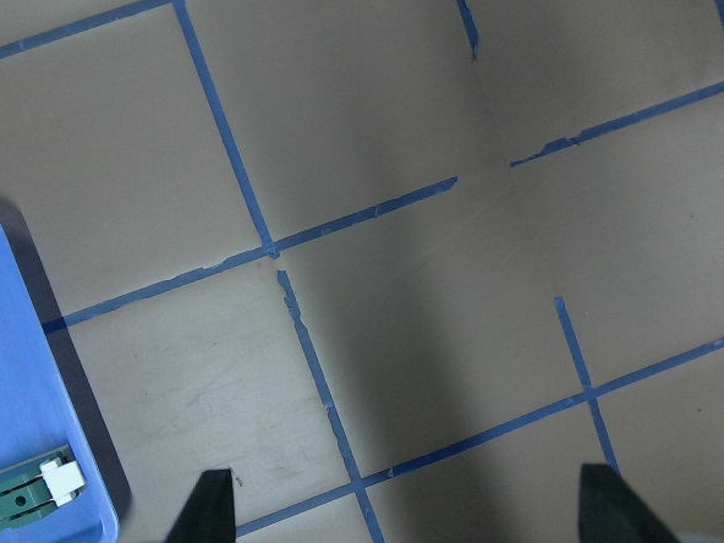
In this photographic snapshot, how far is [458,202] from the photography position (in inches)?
20.84

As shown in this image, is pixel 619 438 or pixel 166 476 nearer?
pixel 166 476

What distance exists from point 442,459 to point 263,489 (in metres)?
0.17

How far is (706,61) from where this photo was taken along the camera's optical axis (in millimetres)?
544

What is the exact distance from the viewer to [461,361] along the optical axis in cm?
53.8

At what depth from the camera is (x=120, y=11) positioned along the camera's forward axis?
0.49m

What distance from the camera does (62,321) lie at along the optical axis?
501 millimetres

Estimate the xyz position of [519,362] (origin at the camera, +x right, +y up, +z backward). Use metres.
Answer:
(0.151, -0.087, -0.543)

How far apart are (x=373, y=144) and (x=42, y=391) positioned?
0.37 metres

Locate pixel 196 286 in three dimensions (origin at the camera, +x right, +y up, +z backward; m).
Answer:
(-0.150, -0.014, -0.511)

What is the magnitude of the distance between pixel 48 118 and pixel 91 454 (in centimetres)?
29.4

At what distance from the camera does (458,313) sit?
1.756 feet

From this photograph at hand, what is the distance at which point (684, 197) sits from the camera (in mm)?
549

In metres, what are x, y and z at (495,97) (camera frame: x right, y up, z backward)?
(0.125, 0.162, -0.527)

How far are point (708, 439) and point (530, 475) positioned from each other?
0.613 ft

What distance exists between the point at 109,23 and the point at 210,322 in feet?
0.91

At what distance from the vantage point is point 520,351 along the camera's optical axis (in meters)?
0.54

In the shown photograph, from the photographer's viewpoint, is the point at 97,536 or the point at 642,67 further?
the point at 642,67

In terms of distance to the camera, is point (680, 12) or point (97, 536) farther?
point (680, 12)

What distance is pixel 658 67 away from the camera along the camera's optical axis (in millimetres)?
540

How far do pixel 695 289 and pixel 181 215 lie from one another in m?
0.50
